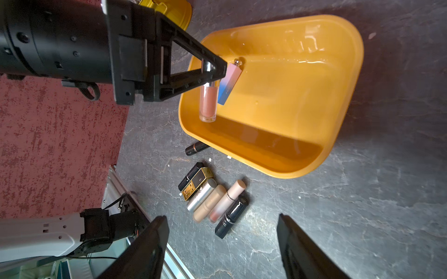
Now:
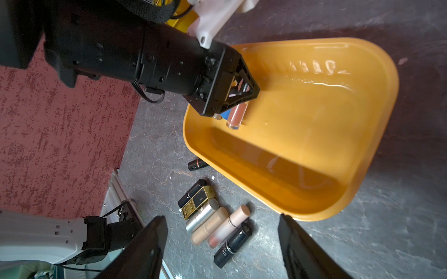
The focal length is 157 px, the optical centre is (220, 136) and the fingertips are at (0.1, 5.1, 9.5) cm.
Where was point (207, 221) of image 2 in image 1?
[207, 199]
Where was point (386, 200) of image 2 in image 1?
[361, 158]
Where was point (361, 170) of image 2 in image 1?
[334, 130]
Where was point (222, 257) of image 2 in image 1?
[222, 228]
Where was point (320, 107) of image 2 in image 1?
[303, 83]
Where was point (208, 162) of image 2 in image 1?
[206, 142]
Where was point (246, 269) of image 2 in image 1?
[244, 236]
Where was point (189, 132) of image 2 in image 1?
[185, 117]
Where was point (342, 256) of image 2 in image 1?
[326, 210]
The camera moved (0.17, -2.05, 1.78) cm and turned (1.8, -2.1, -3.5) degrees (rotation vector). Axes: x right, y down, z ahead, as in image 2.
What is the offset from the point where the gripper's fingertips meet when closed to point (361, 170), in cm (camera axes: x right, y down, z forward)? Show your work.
In image 1: (334, 130)
Lens distortion: small, but non-square pixels can throw off triangulation
Depth ≈ 12.0 cm
Right of the camera ≈ 10.8 cm
Down from the camera ≈ 2.4 cm
From the fingertips = (right, down, depth) - fingertips = (10.8, 2.4, 12.0) - (0.1, 5.1, 9.5) = (10.7, -2.7, 2.5) cm
Would the fingertips close on that exact spot? no
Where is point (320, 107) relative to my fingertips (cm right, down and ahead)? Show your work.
In image 1: (303, 83)
Lens distortion: small, but non-square pixels can throw off triangulation
Depth ≈ 20.1 cm
Right of the camera ≈ 12.8 cm
Down from the camera ≈ -3.5 cm
From the fingertips = (right, down, depth) - fingertips = (12.8, -3.5, 20.1) - (0.1, 5.1, 9.5) = (12.7, -8.6, 10.6) cm
Would the fingertips close on that exact spot? no
